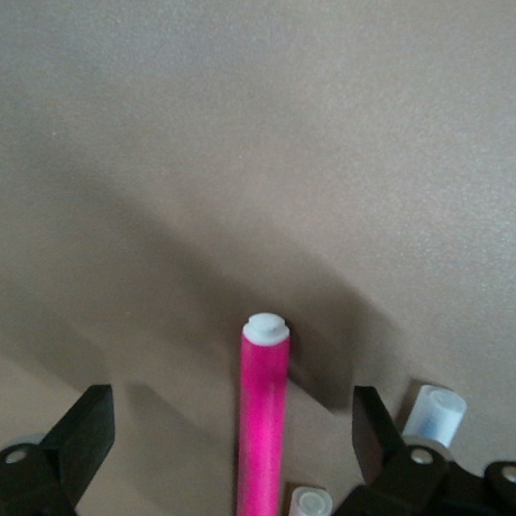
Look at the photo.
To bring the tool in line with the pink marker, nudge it right.
